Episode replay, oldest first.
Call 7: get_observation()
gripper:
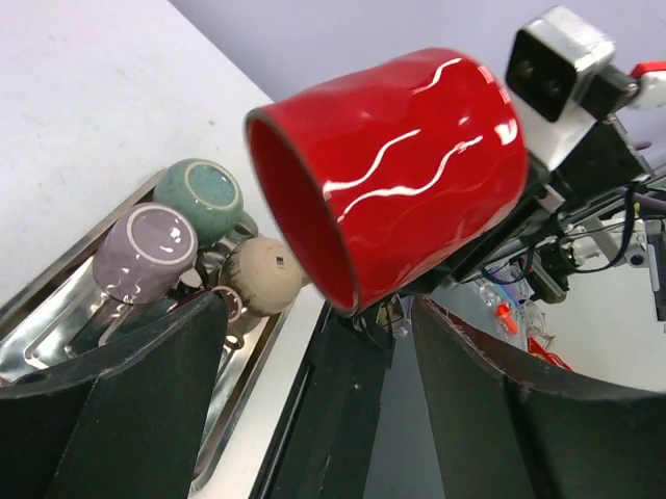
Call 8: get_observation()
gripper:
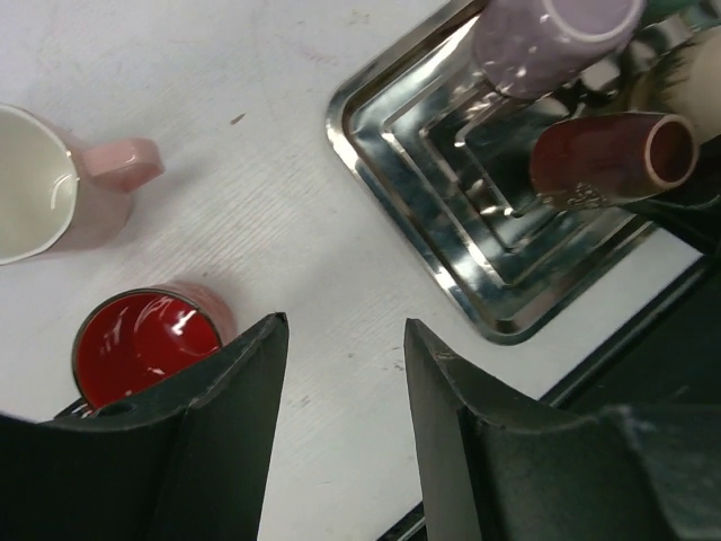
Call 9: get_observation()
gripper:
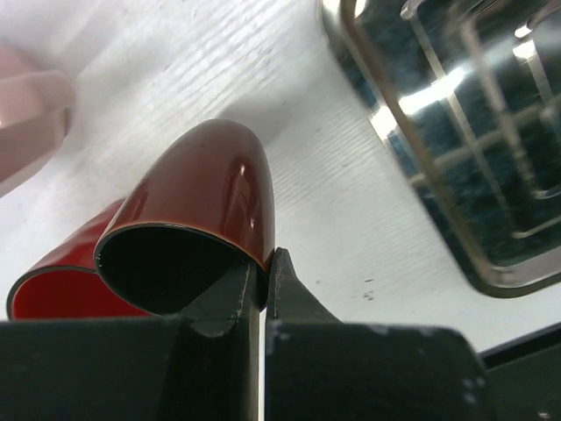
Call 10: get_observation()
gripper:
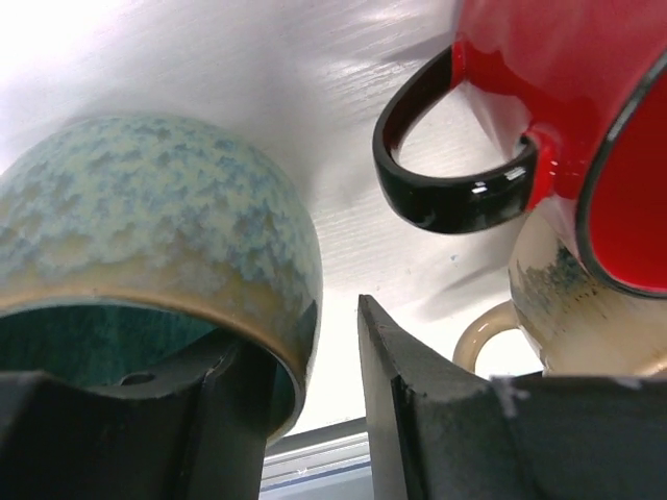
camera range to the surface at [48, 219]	3.5 in
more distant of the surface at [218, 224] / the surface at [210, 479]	The surface at [218, 224]
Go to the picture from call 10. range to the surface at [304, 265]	4.9 in
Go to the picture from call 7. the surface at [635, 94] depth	8.0 in
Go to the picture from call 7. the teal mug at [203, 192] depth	19.1 in
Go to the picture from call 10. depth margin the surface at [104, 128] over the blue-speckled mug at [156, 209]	0.8 in
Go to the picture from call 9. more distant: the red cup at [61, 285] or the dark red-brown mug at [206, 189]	The red cup
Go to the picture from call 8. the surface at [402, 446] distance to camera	14.9 in
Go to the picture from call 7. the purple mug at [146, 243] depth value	16.0 in
